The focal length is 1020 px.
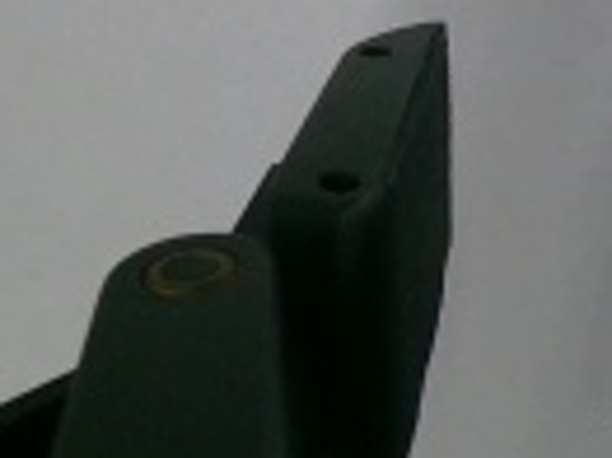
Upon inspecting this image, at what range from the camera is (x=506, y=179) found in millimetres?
166

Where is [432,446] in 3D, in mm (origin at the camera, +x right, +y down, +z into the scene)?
(23, 38, 185)

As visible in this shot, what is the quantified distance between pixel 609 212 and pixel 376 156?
84 mm

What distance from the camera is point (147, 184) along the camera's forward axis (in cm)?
21.3

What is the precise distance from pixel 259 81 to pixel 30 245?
0.070 metres

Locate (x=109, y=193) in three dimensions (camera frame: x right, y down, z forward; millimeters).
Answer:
(-37, -8, 218)

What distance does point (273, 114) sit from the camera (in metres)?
0.191

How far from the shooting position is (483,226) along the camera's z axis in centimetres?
17.0

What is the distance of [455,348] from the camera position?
17.8 centimetres

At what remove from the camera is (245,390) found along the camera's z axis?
0.217 ft

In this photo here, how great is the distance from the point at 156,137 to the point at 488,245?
0.072m

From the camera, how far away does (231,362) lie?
0.069 meters

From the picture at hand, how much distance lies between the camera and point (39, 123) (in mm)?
226

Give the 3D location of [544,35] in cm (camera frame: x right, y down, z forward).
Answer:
(3.7, -3.1, 15.7)

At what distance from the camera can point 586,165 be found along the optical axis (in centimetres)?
15.7
